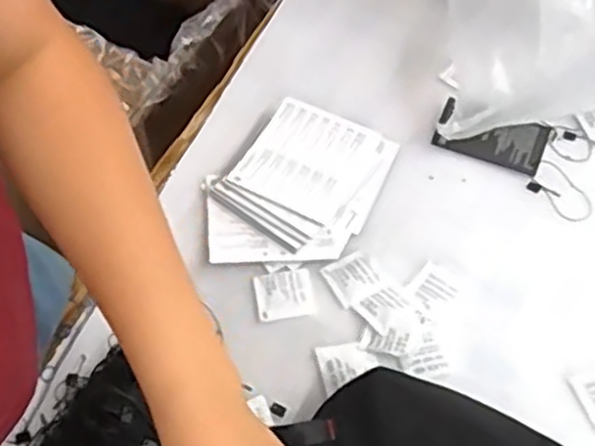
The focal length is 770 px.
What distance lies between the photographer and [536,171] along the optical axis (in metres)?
0.65

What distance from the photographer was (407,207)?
2.070ft

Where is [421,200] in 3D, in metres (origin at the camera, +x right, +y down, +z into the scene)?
(0.102, -0.018, 0.638)

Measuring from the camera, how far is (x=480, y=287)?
0.59 metres

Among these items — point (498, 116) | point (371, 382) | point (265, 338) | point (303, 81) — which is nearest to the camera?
point (371, 382)

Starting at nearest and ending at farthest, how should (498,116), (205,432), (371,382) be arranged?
(205,432) → (371,382) → (498,116)

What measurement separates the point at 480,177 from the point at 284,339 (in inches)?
8.79

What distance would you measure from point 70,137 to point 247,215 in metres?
0.24

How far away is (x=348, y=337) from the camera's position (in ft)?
1.85

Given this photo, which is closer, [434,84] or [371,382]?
[371,382]

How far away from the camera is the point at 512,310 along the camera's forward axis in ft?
1.90

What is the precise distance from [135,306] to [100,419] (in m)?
0.14

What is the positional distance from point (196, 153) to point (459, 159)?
22.3 cm

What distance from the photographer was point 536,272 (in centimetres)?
60.2

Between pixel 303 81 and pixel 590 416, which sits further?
pixel 303 81

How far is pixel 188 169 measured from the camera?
64.2 centimetres

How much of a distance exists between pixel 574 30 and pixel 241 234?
29.8cm

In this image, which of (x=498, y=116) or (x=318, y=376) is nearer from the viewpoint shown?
(x=318, y=376)

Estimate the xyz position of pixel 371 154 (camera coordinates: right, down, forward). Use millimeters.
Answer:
(61, -57, 638)

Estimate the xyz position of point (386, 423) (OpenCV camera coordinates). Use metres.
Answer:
(0.057, 0.129, 0.500)

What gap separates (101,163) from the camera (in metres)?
0.38

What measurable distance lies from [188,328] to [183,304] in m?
0.01

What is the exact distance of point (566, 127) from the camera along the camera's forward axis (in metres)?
0.68
